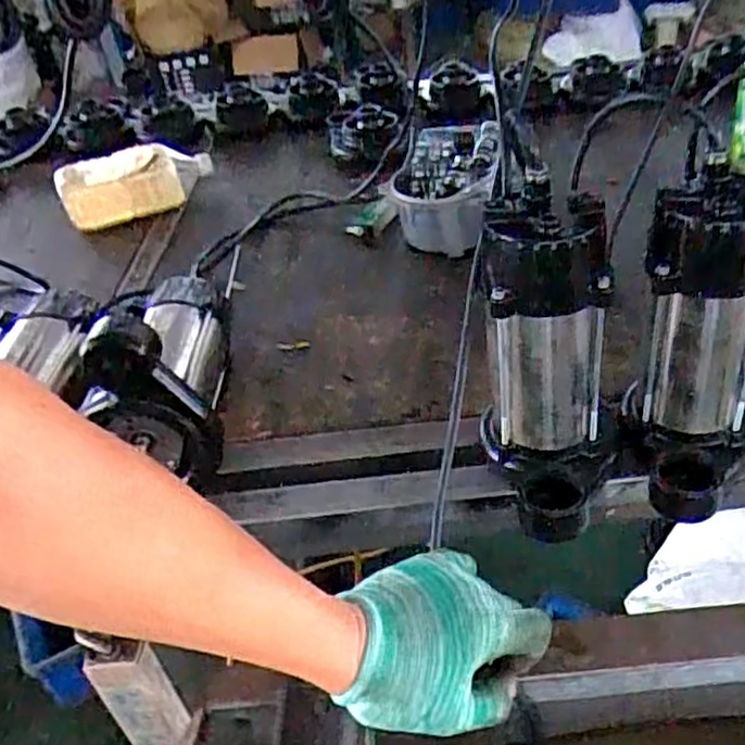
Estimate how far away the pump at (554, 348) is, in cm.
59.4
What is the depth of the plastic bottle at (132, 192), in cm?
111.9
